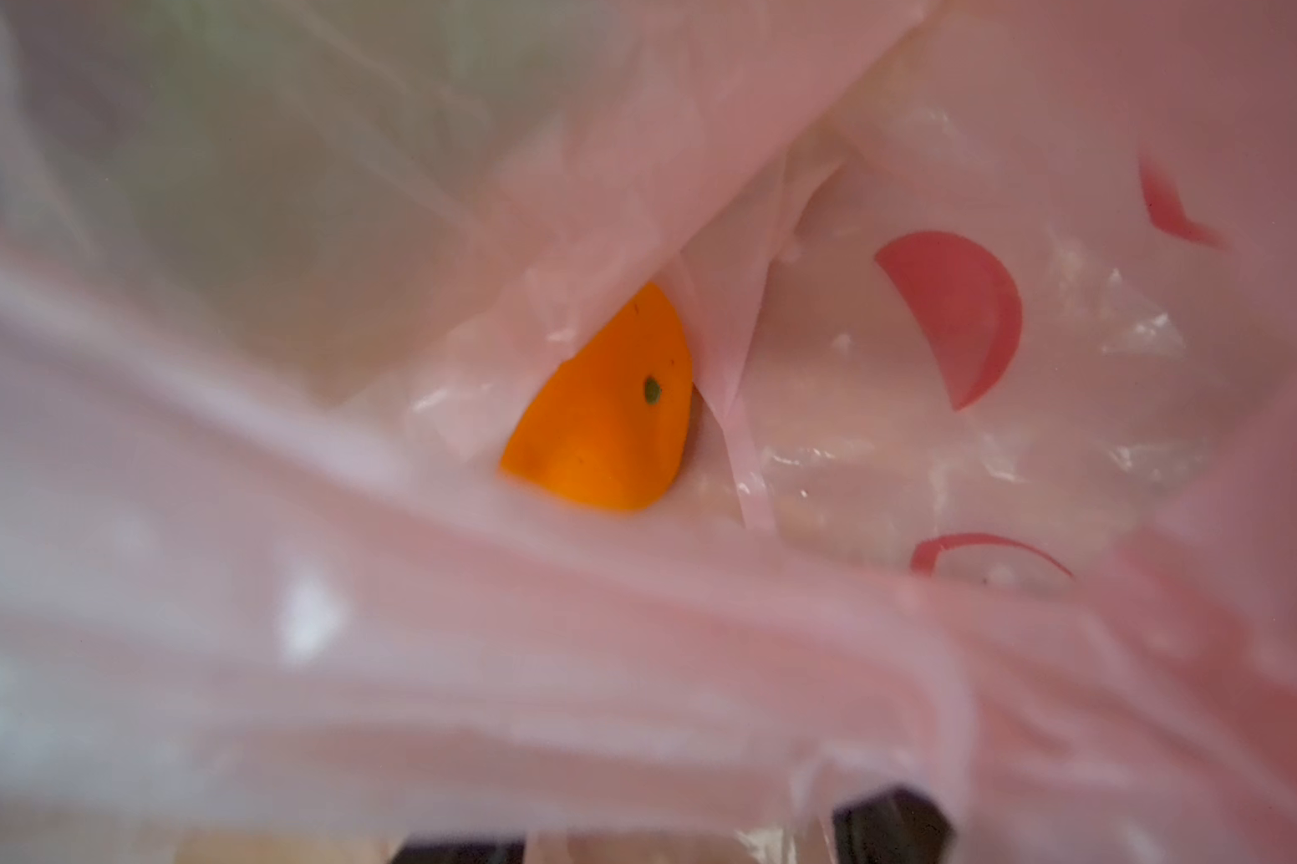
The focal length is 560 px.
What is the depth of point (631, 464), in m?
0.16
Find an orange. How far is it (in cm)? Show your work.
Position in the image: (602, 419)
Edges: (560, 498), (685, 333)
Size in pixels = sqrt((685 - 560)^2 + (498 - 333)^2) = 207 px
Physical size ≈ 5.8 cm
Distance from the camera = focal length * physical size / size in pixels = 560 * 5.8 / 207 = 15.7 cm
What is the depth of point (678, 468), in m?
0.17
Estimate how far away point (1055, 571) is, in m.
0.14
